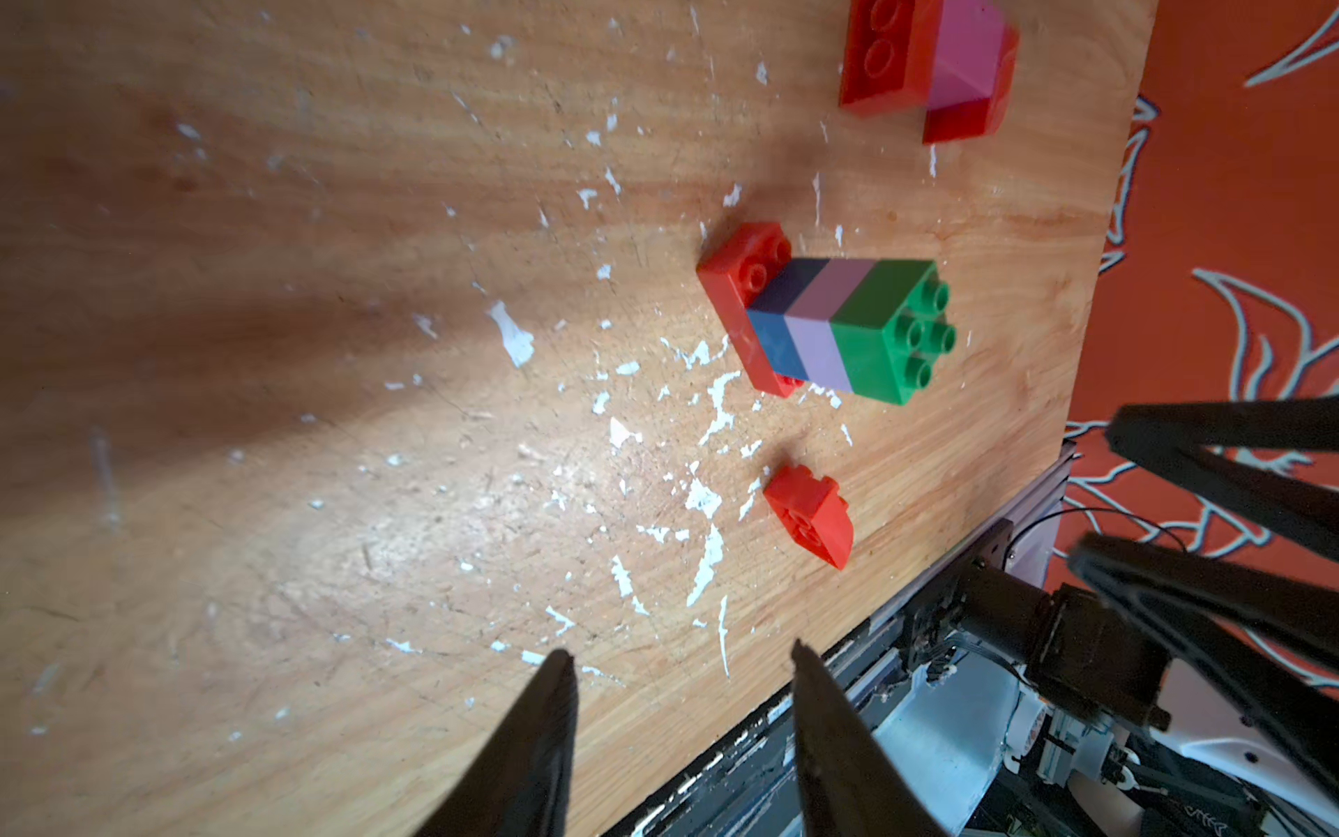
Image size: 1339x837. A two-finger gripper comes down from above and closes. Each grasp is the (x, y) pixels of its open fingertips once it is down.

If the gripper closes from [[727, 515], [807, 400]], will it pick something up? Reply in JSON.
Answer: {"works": false, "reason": "misses"}

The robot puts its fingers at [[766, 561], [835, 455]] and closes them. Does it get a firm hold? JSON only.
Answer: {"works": true}

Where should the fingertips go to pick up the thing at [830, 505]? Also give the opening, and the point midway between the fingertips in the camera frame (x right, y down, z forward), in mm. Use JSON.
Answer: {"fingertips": [[778, 544], [825, 473]], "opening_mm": 46, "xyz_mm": [68, 51, 251]}

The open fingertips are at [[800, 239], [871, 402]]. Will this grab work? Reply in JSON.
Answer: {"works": true}

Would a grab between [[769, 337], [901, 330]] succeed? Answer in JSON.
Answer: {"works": true}

